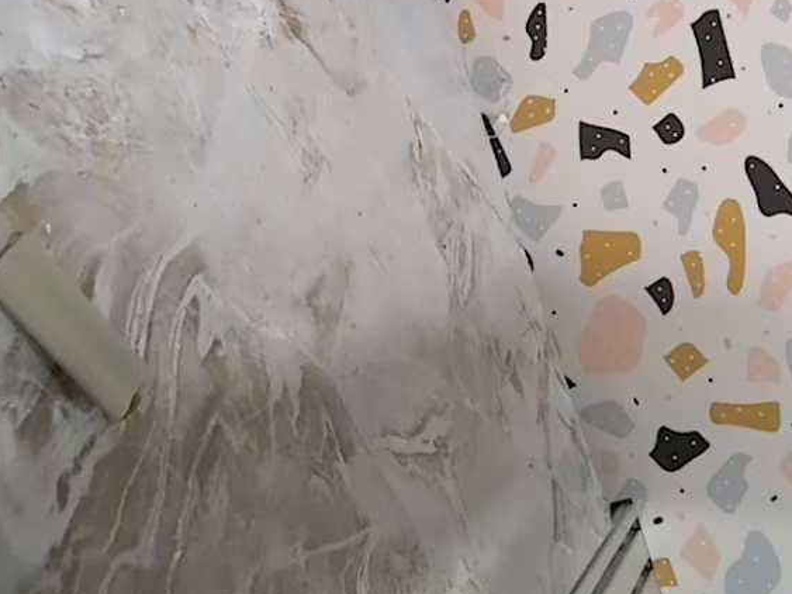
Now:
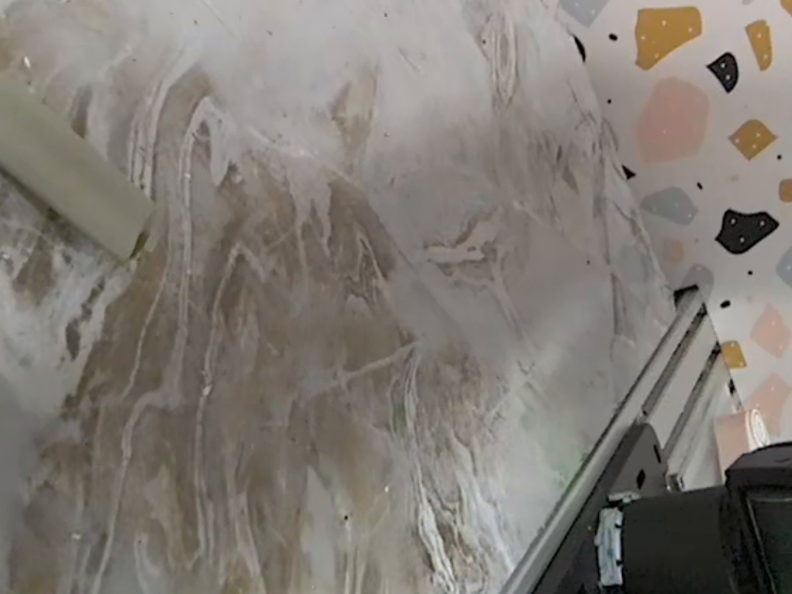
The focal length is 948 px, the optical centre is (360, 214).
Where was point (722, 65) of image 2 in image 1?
[659, 289]
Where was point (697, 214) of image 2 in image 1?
[632, 428]
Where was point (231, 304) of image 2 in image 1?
[206, 473]
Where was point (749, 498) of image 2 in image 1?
out of view
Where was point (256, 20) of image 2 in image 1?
[247, 209]
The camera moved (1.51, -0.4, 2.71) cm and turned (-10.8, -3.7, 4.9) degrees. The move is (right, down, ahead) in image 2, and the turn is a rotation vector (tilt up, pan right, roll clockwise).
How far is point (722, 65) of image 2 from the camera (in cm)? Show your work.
Match in image 1: (659, 289)
Lens distortion: small, but non-square pixels can throw off triangulation
Estimated depth ≈ 69.5 cm
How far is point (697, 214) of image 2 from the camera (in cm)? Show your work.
Match in image 1: (632, 428)
Lens distortion: small, but non-square pixels can throw off triangulation
Estimated depth ≈ 72.3 cm
